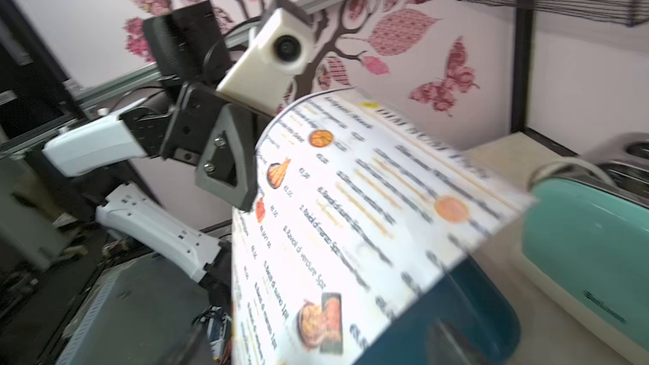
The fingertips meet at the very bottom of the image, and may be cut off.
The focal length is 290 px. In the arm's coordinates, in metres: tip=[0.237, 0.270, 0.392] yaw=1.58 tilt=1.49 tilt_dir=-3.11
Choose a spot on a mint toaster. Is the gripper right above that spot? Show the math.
Mint toaster: pixel (631, 248)
Spot straight below the gripper: (321, 342)
Error right in the image ≈ 0.287 m
Error up in the image ≈ 0.172 m
Image right, in the arm's axes = (cos(yaw), sin(yaw)) = (cos(1.58), sin(1.58)) = (-0.009, 1.000)
Image up, in the arm's axes = (-sin(yaw), cos(yaw)) = (-1.000, -0.009)
Move = error right × image right + error up × image up = 0.287 × (-0.009, 1.000) + 0.172 × (-1.000, -0.009) = (-0.175, 0.285) m
Goal = tip + move = (0.237, 0.270) + (-0.175, 0.285) = (0.062, 0.555) m
Distance to move = √((-0.175)² + 0.285²) = 0.334 m
Lined up (within 0.02 m)? 0.334 ≥ 0.02, so no
